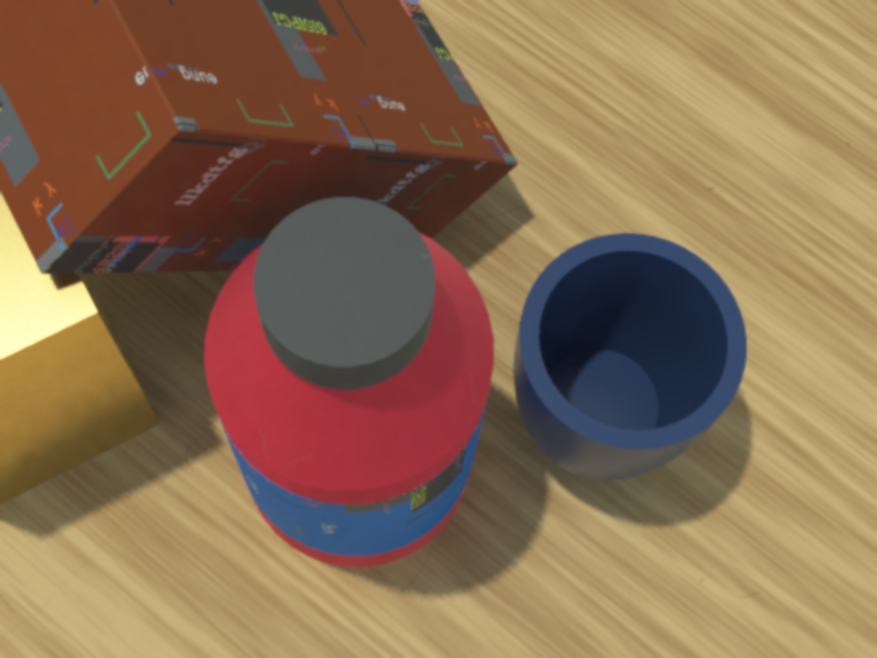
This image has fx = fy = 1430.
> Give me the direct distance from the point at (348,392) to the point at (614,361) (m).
0.12 metres
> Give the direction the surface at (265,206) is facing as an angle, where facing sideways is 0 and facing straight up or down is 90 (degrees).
0 deg
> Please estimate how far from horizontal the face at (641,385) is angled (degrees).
0 deg
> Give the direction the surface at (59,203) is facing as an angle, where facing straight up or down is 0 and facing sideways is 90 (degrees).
41 deg
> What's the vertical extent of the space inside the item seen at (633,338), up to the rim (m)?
0.05 metres
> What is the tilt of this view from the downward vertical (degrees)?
19 deg
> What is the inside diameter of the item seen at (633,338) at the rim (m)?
0.04 metres
